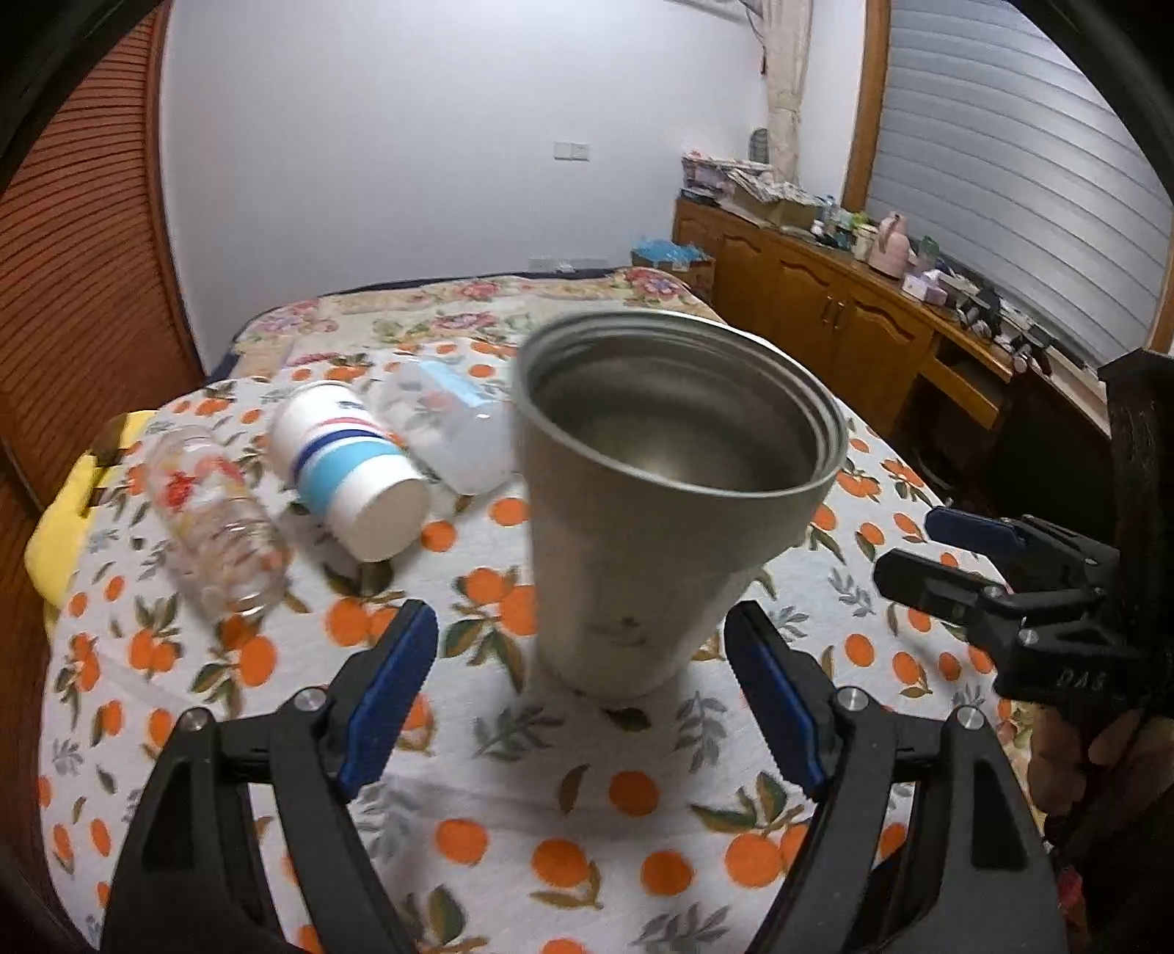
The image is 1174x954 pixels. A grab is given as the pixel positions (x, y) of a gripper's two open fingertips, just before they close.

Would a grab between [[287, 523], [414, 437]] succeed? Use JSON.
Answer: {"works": true}

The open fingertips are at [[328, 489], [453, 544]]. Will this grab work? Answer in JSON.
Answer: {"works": false, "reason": "finger_hits_object"}

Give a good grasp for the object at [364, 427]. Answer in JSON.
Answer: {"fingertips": [[284, 509], [404, 436]]}

